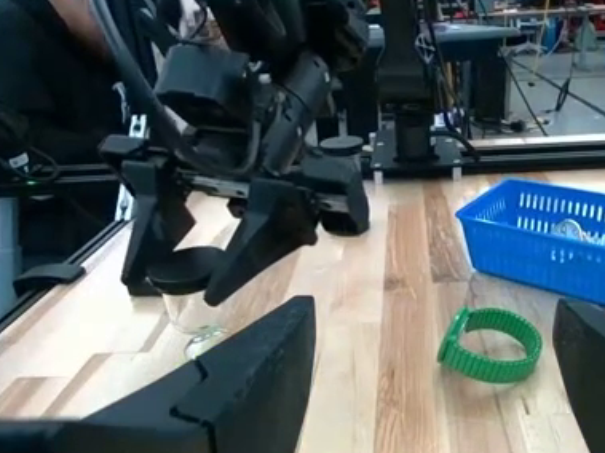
From the viewpoint of this photo, pixel (90,283) is 540 mm away.
In camera coordinates, pixel (519,343) has a depth of 358 mm.
From the camera's viewpoint, the closer of pixel (216,45) and pixel (506,252) is pixel (216,45).
The estimated depth of pixel (171,67) from the camera is 304 mm.
Pixel (415,75) appears at a camera distance of 631 mm.
